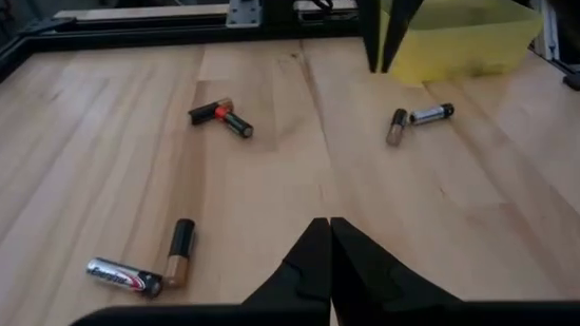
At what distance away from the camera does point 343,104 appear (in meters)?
0.390

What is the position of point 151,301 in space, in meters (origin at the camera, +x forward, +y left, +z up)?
(0.219, 0.089, -0.089)

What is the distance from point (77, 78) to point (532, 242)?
527mm

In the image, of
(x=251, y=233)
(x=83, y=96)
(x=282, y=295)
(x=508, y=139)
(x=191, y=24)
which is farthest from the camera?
(x=191, y=24)

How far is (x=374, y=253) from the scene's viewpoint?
3.03 inches

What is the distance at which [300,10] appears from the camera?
56.5cm

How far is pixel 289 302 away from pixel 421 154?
0.293 m

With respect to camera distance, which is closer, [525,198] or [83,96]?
[525,198]

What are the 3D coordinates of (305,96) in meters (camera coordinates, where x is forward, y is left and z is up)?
(0.404, -0.018, 0.078)

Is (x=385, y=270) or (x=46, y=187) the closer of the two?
(x=385, y=270)

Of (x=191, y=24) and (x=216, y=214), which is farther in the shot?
(x=191, y=24)

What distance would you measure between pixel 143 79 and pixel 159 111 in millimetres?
86

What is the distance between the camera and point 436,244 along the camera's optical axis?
24.4cm

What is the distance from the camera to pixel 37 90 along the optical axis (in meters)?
0.431

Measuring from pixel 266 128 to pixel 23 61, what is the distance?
1.260 feet

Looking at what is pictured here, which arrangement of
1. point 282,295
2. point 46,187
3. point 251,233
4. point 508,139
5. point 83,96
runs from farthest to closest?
point 83,96, point 508,139, point 46,187, point 251,233, point 282,295

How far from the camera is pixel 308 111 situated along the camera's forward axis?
0.380 m

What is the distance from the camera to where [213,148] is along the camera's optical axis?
335 millimetres

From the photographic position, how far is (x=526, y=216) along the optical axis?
0.260 meters

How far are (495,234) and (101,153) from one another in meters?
0.352

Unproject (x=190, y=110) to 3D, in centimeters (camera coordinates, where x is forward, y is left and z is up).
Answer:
(38.7, 11.1, 5.9)

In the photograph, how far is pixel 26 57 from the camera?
0.498 meters

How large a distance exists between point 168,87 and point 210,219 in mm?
230
